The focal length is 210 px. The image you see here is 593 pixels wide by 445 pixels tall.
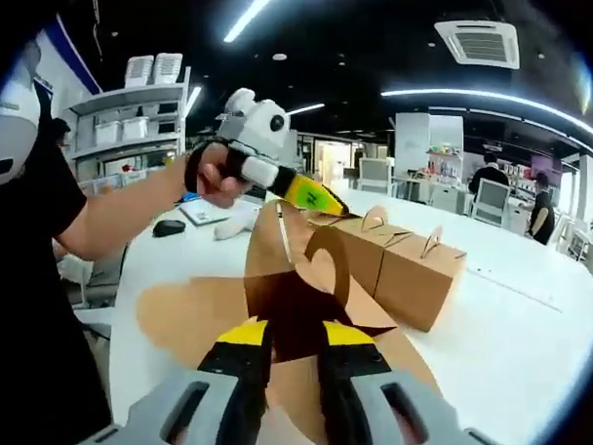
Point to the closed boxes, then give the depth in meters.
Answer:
(408, 269), 0.213 meters

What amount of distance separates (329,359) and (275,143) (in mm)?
238

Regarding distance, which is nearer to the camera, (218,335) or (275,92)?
(218,335)

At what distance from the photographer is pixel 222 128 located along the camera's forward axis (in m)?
0.220

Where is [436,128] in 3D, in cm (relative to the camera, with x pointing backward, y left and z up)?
(-286.0, -258.5, 175.5)

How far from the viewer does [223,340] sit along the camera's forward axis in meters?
0.083

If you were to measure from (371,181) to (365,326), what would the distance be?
8.931ft

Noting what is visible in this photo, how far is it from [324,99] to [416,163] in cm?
254.6

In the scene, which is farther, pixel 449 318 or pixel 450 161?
pixel 450 161

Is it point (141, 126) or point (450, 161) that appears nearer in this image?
point (141, 126)

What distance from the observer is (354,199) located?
3.131ft

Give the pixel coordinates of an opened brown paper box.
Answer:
[178,313]

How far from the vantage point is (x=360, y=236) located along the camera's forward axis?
27.8cm

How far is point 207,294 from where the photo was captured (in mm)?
272

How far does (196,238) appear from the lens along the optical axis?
1.546ft

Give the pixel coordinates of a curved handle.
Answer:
(340, 273)

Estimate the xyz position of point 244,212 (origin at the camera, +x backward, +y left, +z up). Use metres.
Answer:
(-0.656, 0.170, 0.034)

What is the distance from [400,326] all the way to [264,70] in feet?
12.931

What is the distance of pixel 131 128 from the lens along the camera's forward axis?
57.09 inches

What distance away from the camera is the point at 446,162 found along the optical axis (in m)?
2.767

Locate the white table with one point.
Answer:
(525,343)
